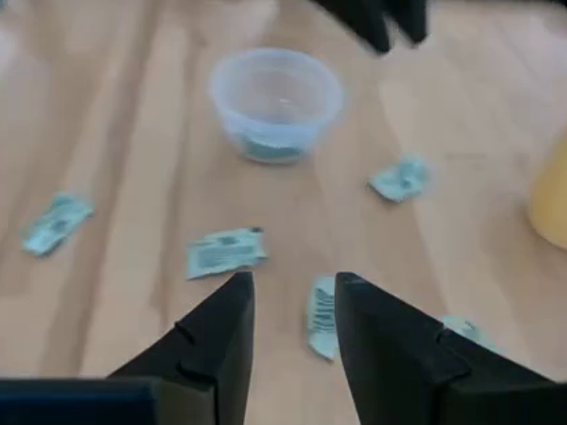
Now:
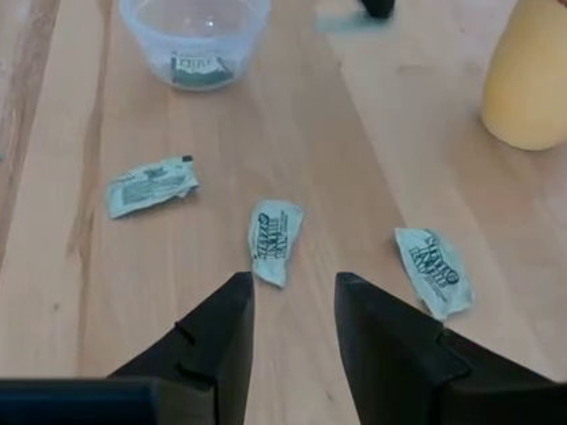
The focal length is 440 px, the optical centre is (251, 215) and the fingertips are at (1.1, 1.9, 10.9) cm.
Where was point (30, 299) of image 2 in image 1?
[117, 343]
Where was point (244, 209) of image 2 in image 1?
[303, 283]
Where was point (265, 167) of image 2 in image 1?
[324, 245]
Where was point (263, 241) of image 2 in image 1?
[318, 315]
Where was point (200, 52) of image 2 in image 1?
[274, 132]
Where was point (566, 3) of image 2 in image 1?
out of view
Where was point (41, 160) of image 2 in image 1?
[129, 218]
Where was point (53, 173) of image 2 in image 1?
[139, 231]
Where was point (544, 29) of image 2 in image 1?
out of view
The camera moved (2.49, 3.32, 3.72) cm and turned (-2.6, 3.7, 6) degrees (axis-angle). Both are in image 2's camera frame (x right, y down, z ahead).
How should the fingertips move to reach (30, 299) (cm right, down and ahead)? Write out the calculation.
Same point in image 1: (117, 343)
Lens distortion: small
Without the rotation = (117, 343) rotated by (2.6, -3.7, -6) degrees = (101, 339)
Shift in x = 101 - 30 = 71 px
Pixels from centre = 101 - 251 = -150 px
Depth = (focal length × move right - pixels from centre × move ahead) / shift = (440 × 2.49 - (-150) × 3.72) / 71 = (1095.6 - (-558)) / 71 = 1653.6 / 71 = 23.3 cm
Right of the camera = (x - centre x) × depth / focal length = (30 - 251) × 23.3 / 440 = -11.7 cm
Down from the camera = (y - centre y) × depth / focal length = (299 - 215) × 23.3 / 440 = 4.4 cm
Offset = (right, down, depth) - fingertips = (-11.7, 4.4, 23.3) - (1.1, 1.9, 10.9) = (-12.8, 2.5, 12.4) cm
Between the fingers? no
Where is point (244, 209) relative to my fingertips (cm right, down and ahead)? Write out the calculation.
Same point in image 1: (303, 283)
Lens distortion: small
Without the rotation = (303, 283) rotated by (2.6, -3.7, -6) degrees = (280, 258)
Shift in y = 258 - 209 = 49 px
Pixels from centre = 258 - 215 = 43 px
Depth = (focal length × move down - pixels from centre × move ahead) / shift = (440 × 3.32 - 43 × 3.72) / 49 = (1460.8 - 159.96) / 49 = 1300.84 / 49 = 26.5 cm
Right of the camera = (x - centre x) × depth / focal length = (244 - 251) × 26.5 / 440 = -0.4 cm
Down from the camera = (y - centre y) × depth / focal length = (209 - 215) × 26.5 / 440 = -0.4 cm
Offset = (right, down, depth) - fingertips = (-0.4, -0.4, 26.5) - (1.1, 1.9, 10.9) = (-1.5, -2.3, 15.6) cm
Between the fingers? no
